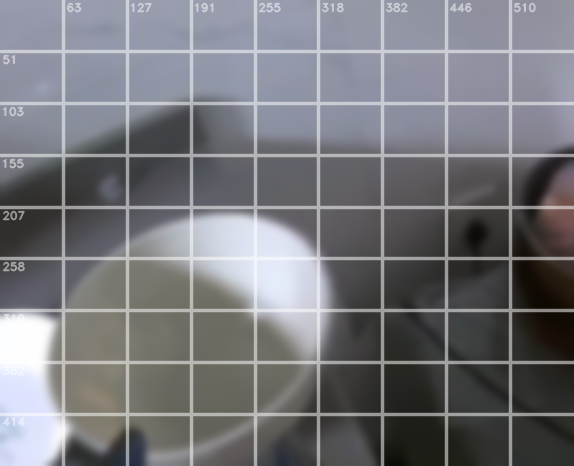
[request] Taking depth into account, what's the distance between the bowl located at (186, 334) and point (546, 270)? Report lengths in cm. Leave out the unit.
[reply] 37.2
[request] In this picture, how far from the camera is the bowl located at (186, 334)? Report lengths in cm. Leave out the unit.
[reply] 32.0
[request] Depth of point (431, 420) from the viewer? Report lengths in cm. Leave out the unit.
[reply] 53.4
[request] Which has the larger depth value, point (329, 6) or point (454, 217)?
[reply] point (454, 217)
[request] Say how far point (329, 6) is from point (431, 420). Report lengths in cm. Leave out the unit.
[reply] 43.0
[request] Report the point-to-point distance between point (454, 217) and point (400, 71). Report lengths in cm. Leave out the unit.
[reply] 24.8
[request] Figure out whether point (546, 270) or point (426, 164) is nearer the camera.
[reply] point (546, 270)
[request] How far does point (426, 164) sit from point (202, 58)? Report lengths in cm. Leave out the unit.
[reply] 31.5
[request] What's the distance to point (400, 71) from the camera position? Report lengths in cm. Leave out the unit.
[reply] 56.3
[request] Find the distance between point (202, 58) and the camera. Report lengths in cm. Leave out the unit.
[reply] 47.7
